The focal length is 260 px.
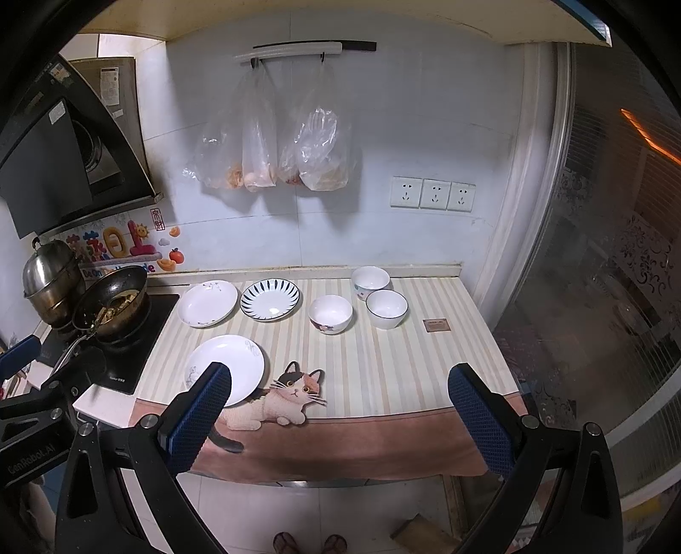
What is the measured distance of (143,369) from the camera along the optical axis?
58.2cm

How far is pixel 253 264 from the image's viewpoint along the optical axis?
873 millimetres

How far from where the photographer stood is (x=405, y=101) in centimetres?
55.3

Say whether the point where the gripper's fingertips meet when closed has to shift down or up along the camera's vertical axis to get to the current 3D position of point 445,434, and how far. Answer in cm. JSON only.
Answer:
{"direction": "down", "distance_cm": 28.7}

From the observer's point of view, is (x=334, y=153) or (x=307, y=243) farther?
(x=307, y=243)

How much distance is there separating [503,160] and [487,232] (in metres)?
0.26

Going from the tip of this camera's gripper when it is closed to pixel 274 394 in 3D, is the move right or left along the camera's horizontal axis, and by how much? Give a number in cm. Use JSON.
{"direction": "left", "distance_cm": 15.6}

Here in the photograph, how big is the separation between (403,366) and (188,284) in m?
0.81

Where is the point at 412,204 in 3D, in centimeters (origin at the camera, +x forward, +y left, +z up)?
(75.6, -22.2, 25.6)

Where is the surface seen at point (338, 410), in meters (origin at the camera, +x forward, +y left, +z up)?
(0.545, 0.004, -0.273)

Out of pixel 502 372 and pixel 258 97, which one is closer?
pixel 258 97

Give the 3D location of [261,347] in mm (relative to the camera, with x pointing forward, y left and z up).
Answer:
(680, 211, -160)

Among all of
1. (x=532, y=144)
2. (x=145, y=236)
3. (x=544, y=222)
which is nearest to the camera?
(x=532, y=144)

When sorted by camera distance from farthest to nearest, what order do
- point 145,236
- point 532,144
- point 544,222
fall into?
1. point 145,236
2. point 544,222
3. point 532,144

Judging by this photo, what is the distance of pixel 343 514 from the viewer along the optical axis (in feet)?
2.90

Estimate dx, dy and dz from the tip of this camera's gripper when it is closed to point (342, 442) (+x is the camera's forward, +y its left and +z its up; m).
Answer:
(0.357, -0.005, -0.286)

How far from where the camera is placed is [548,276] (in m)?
0.62

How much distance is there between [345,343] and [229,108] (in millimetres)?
692

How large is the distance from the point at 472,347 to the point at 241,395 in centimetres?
63.2

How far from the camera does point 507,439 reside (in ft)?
0.20

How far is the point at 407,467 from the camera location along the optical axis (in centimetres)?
50.1

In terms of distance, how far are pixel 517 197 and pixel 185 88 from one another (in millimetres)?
977

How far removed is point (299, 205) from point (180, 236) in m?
0.44

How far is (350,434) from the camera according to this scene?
0.50m

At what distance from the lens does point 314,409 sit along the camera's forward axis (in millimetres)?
547

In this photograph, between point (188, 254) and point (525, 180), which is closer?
point (525, 180)

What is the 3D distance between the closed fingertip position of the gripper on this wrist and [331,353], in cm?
55.6
